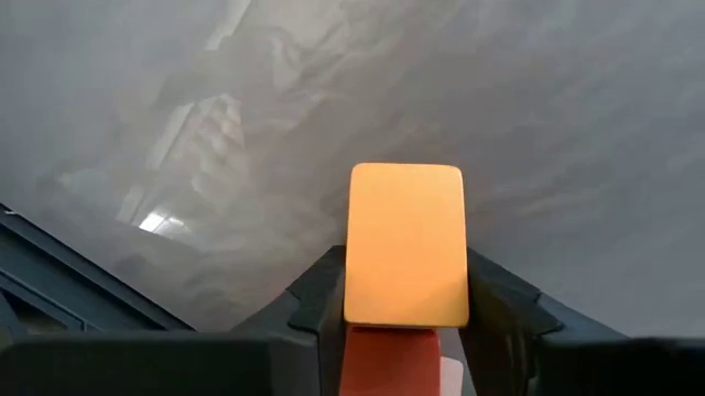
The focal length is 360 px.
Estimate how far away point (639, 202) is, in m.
0.094
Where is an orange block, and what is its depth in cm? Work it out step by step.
Pixel: (408, 260)
Edges: (406, 326), (409, 164)
Span in pixels = √((409 - 406)² + (326 - 164)²) = 162 px
Real span ≈ 4.0 cm
Depth = focal length · real span / span in pixels = 360 · 4.0 / 162 = 8.9 cm
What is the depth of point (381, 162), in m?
0.097
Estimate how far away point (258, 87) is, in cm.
9.2
